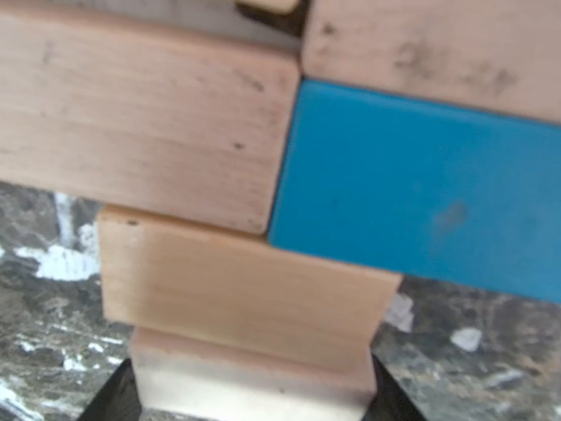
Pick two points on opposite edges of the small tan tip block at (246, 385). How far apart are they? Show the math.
True size ≈ 5.8 cm
Edges: (135, 375), (372, 398)
Size in pixels = sqrt((372 - 135)^2 + (398 - 375)^2) = 238 px
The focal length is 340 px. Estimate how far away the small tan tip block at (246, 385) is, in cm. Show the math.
Distance from the camera = focal length * true size / size in pixels = 340 * 5.8 / 238 = 8.3 cm
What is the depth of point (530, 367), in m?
0.09
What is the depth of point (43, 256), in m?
0.09
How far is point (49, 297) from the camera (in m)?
0.10
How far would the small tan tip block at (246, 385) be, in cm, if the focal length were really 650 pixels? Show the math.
Distance from the camera = focal length * true size / size in pixels = 650 * 5.8 / 238 = 15.8 cm
